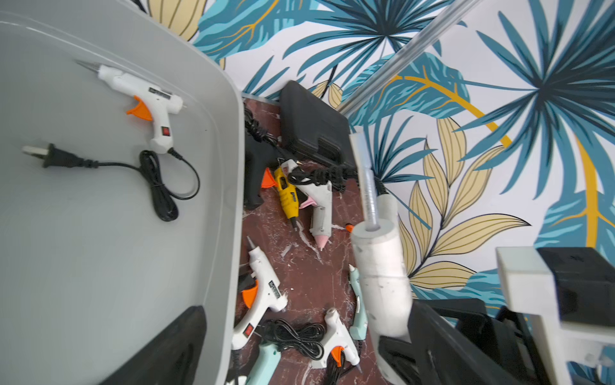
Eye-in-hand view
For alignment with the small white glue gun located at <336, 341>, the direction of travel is right.
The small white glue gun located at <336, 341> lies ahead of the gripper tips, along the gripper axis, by 17 centimeters.
